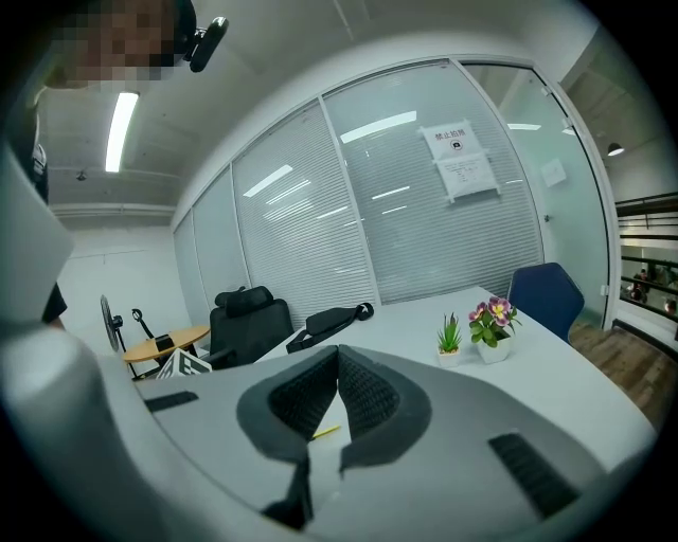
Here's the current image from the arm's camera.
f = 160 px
Question: Can you tell how far the point at 425,282 is from the camera?
Answer: 0.825 m

Question: Need the camera-distance difference: the point at 211,181 minus the point at 450,196.
Answer: 0.717 m

Question: What is the distance between the point at 346,158 and the point at 425,282, measured point to point?
Answer: 0.890 m

